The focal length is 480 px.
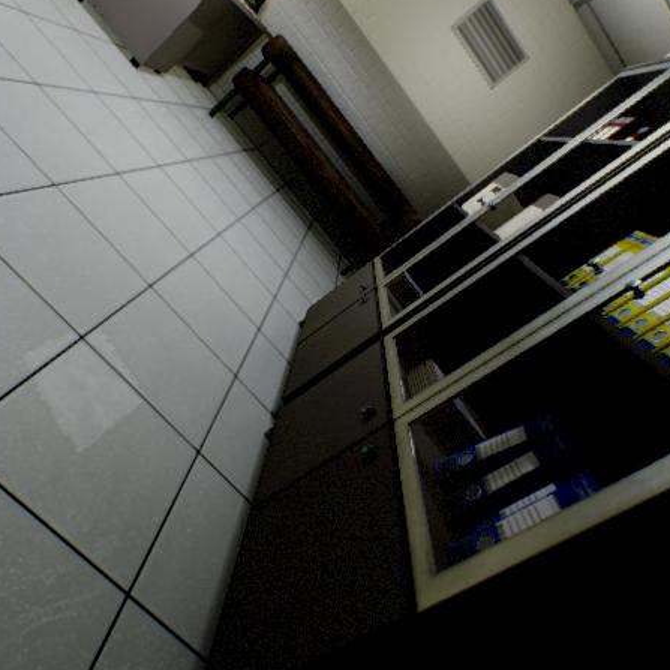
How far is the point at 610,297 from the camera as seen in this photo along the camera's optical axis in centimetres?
109

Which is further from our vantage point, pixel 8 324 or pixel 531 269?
pixel 531 269

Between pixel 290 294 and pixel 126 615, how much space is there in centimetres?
231

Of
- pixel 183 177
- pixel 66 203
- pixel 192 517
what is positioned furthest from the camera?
pixel 183 177

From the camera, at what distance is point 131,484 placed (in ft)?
4.12

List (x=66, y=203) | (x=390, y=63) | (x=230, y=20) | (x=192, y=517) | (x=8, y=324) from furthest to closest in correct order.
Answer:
1. (x=390, y=63)
2. (x=230, y=20)
3. (x=66, y=203)
4. (x=192, y=517)
5. (x=8, y=324)

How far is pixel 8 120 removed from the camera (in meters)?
1.70

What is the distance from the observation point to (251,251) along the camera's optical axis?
306 centimetres

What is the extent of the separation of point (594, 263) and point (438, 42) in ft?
14.8

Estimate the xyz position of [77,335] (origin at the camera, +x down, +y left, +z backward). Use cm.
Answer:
(0, 76, -139)

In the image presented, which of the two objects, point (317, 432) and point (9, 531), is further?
point (317, 432)

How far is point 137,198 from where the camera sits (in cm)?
218

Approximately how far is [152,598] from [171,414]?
0.55 m

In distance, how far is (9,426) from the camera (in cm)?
107

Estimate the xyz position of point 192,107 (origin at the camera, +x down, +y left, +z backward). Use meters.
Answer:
(-1.98, 1.24, -3.99)

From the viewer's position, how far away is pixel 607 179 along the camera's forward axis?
62.9 inches

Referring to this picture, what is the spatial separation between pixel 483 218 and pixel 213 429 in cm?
161

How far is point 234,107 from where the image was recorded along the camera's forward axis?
5.02 m

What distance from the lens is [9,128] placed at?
1.68m

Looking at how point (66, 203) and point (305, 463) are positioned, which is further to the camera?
point (66, 203)

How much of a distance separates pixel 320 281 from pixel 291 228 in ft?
2.11

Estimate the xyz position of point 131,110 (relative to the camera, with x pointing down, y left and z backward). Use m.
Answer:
(-1.37, 1.23, -2.77)

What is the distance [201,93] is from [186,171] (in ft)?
7.13
